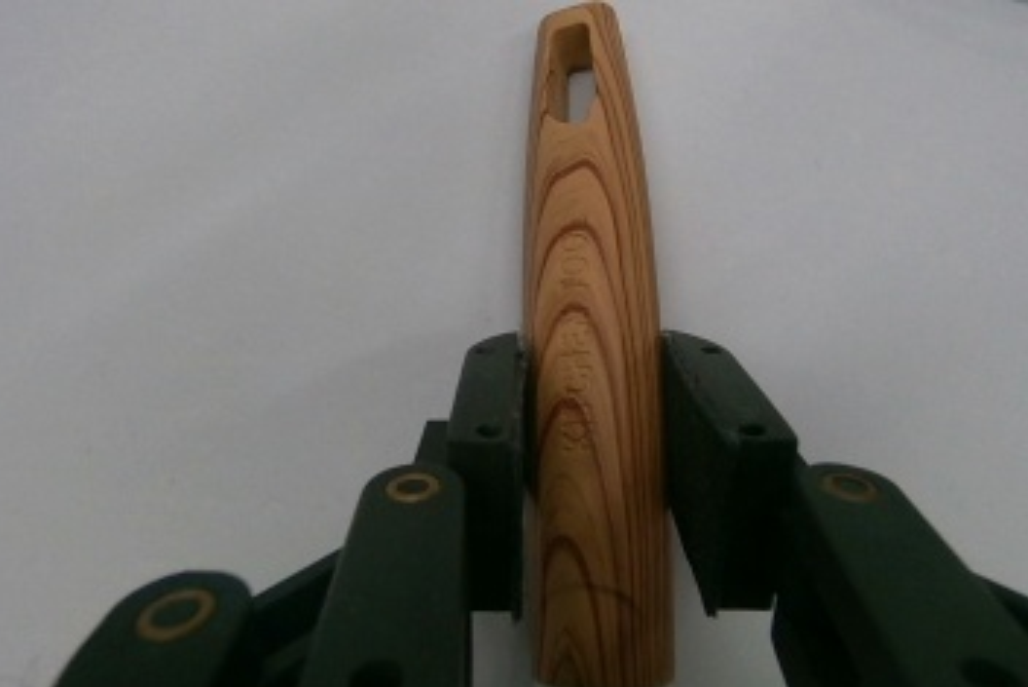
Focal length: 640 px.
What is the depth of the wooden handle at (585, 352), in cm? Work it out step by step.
True size ≈ 1.9 cm
Edge pixels: (530, 354), (661, 351)
Size in pixels = √((661 - 530)² + (354 - 351)²) = 131 px
Distance = focal length × true size / size in pixels = 640 × 1.9 / 131 = 9.3 cm
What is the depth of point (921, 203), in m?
0.122
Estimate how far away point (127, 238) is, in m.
0.123
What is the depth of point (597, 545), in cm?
8.2
